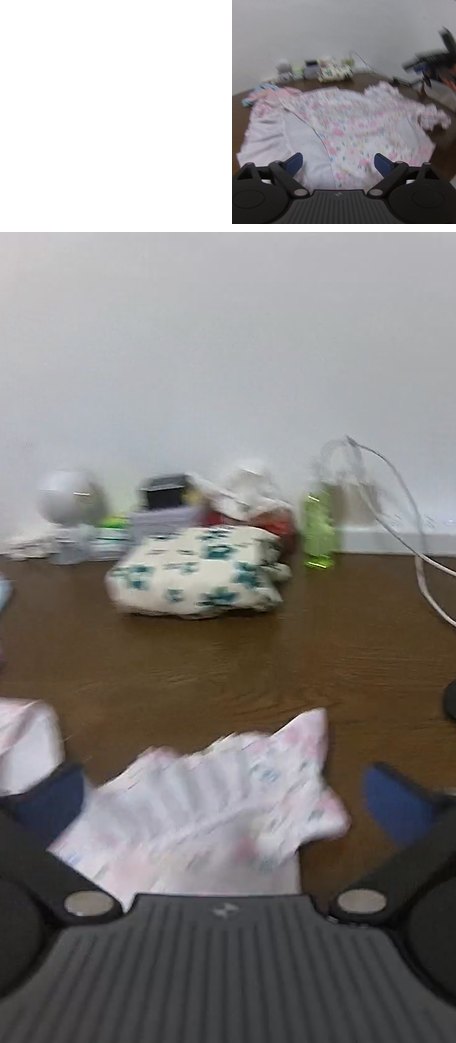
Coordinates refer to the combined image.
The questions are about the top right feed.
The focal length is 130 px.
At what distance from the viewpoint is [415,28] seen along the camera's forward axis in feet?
2.79

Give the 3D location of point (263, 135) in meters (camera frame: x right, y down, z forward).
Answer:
(-0.166, 0.046, 0.226)

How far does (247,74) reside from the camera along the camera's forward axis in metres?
0.57

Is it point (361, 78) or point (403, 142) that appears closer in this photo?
point (403, 142)

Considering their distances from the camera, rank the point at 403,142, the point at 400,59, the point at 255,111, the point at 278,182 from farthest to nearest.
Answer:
the point at 400,59
the point at 255,111
the point at 403,142
the point at 278,182

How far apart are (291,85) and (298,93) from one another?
18.7 cm

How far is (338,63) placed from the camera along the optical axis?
0.77 meters

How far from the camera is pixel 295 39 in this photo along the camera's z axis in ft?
1.99

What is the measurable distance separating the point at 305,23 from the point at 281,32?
144 millimetres

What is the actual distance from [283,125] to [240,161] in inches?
4.91

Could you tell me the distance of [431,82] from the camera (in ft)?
2.21

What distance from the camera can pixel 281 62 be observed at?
58.7 cm

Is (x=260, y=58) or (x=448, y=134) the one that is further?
(x=260, y=58)

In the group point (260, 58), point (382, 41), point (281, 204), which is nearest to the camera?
point (281, 204)

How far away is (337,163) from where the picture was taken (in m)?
0.18

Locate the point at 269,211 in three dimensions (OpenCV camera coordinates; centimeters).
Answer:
(-3.3, 4.3, 3.6)

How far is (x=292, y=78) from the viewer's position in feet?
2.13

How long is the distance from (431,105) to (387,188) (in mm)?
351

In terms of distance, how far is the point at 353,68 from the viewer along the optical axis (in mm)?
775

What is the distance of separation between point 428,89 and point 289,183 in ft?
2.96

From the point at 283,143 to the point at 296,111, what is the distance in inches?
4.41

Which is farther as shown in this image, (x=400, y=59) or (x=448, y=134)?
(x=400, y=59)

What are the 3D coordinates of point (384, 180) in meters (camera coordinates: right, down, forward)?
(0.026, 0.042, 0.068)
